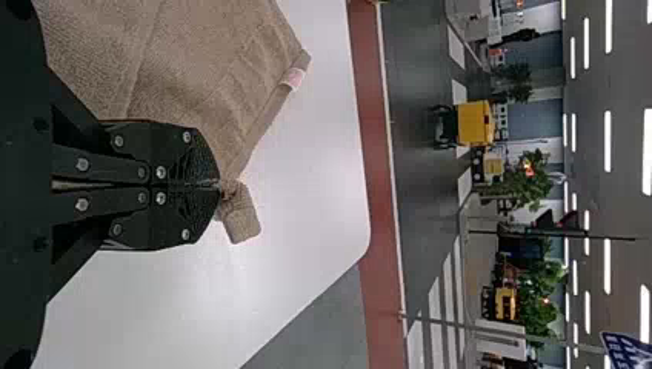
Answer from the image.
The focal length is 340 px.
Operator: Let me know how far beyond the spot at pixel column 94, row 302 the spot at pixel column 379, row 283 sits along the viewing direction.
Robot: about 2.53 m
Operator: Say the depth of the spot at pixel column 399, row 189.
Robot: about 3.28 m
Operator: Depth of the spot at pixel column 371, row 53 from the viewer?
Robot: about 2.76 m
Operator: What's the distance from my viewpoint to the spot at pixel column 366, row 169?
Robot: about 2.60 m
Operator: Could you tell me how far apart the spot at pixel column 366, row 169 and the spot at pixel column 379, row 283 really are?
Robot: about 0.95 m
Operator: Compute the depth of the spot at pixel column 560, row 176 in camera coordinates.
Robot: about 10.45 m
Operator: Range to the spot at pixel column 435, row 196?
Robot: about 4.74 m
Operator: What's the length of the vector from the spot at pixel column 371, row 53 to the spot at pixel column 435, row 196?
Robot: about 2.62 m
